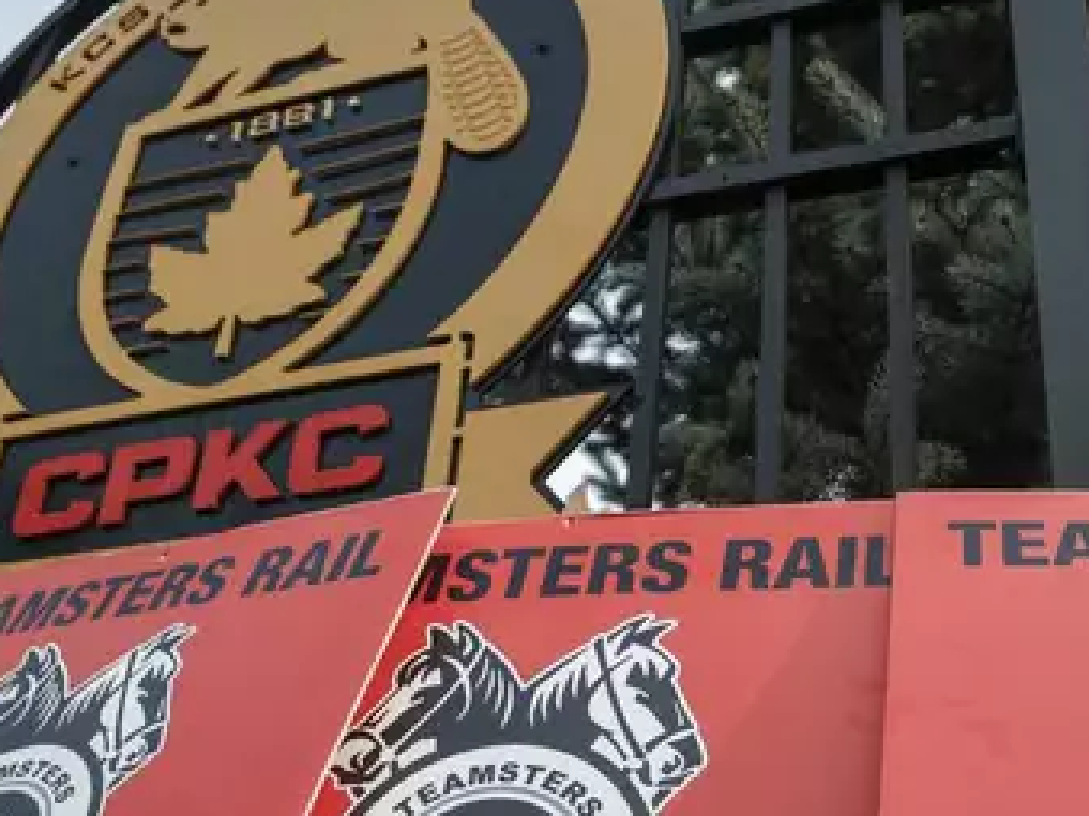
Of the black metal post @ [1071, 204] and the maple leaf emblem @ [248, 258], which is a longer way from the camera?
The maple leaf emblem.
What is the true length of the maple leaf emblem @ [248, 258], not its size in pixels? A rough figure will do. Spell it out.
One foot.
